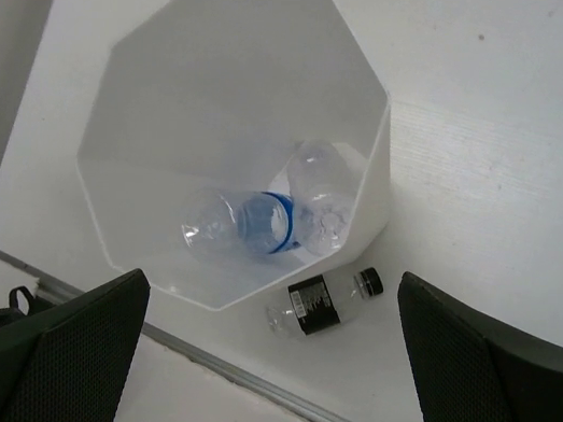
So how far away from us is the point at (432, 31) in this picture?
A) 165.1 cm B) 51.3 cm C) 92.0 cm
B)
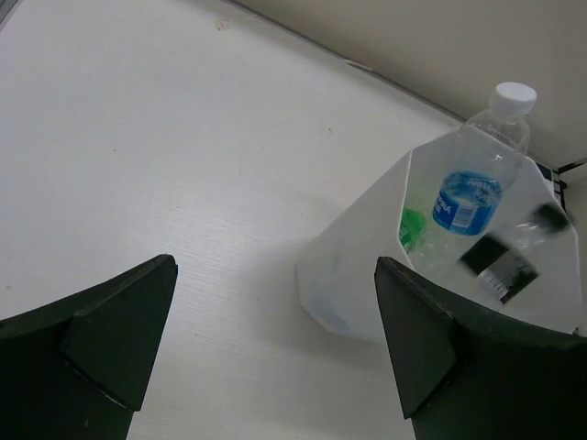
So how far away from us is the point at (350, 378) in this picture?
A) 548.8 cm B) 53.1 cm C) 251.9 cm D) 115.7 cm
B)
